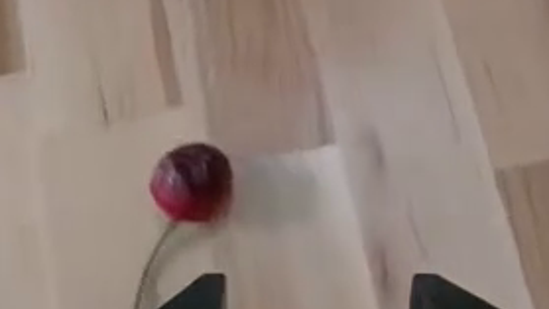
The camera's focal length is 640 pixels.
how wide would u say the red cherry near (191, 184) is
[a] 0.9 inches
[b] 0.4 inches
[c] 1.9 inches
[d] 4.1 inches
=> a
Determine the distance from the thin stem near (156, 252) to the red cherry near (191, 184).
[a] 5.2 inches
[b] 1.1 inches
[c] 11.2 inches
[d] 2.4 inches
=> b
